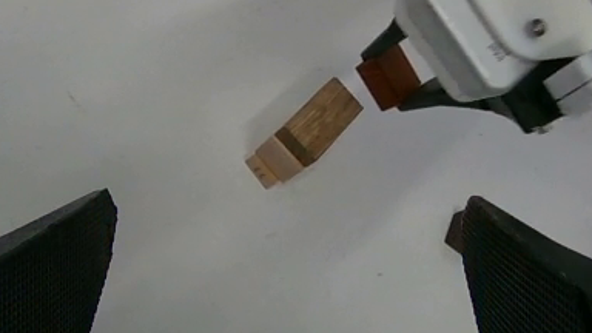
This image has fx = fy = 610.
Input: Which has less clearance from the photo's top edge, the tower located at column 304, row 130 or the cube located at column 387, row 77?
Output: the cube
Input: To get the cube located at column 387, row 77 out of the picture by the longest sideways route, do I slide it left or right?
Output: left
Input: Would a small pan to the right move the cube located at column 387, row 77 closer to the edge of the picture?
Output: no
